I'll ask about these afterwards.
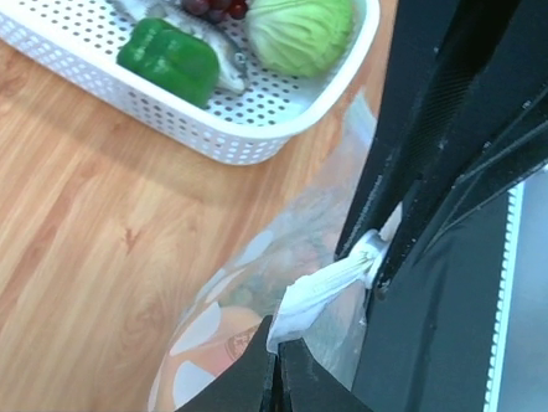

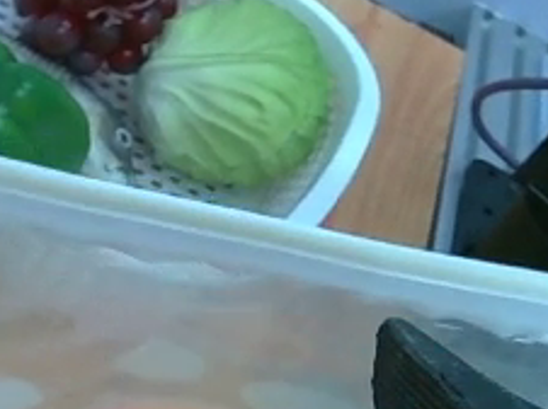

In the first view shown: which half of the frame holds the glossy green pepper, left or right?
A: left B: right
A
